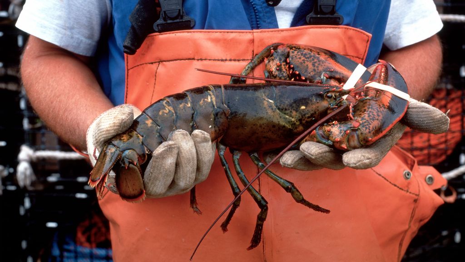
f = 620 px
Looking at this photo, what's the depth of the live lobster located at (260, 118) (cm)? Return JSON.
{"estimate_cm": 85}
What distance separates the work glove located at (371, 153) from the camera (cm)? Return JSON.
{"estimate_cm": 77}
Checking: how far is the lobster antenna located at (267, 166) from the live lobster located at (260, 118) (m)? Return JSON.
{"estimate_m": 0.07}
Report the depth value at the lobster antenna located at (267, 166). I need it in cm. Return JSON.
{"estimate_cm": 81}
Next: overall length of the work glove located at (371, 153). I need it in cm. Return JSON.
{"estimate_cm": 24}
